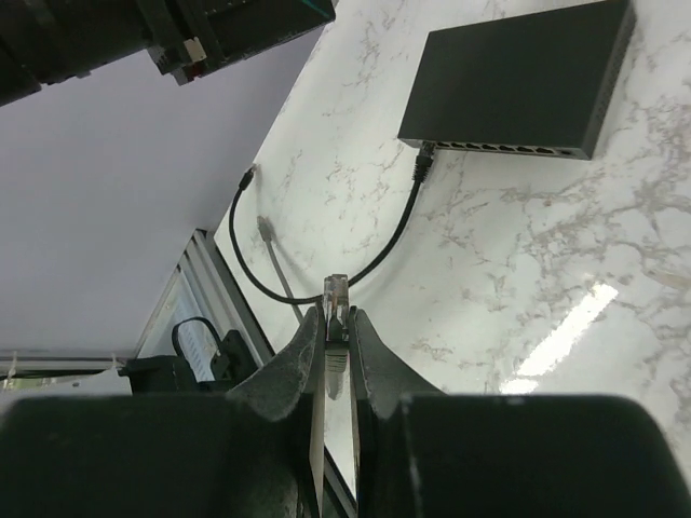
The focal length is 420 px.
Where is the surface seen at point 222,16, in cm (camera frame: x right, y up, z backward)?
(-6.0, 12.2, -21.0)

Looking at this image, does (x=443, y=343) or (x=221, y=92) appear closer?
(x=443, y=343)

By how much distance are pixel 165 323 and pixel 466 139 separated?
57.8cm

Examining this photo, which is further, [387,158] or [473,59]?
[387,158]

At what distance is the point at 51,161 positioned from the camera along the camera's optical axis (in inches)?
20.51

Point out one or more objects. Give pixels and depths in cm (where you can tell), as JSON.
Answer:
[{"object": "switch", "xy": [518, 77], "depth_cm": 30.6}, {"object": "black cable", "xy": [400, 222]}]

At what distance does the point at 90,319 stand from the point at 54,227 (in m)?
0.19

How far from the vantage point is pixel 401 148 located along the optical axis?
1.344ft

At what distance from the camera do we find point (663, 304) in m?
0.24

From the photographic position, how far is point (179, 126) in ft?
1.89

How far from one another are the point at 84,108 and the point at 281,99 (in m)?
0.26

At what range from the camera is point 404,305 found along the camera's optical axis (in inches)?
14.77

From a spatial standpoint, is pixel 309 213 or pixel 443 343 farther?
pixel 309 213

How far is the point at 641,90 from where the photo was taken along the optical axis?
273 mm

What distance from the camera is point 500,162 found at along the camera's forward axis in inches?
13.15

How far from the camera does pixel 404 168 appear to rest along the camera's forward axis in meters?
0.40

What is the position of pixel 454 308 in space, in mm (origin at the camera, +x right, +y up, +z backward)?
(89, -39, -340)

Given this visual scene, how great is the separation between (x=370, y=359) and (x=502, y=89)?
288 mm
